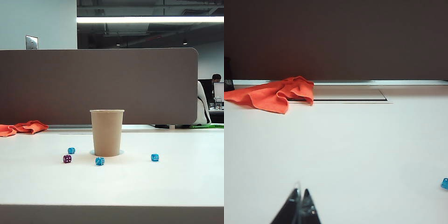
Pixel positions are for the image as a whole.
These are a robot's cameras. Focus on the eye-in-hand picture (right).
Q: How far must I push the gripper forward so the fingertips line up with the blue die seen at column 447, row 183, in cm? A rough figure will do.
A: Approximately 16 centimeters.
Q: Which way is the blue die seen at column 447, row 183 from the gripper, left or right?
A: Right.
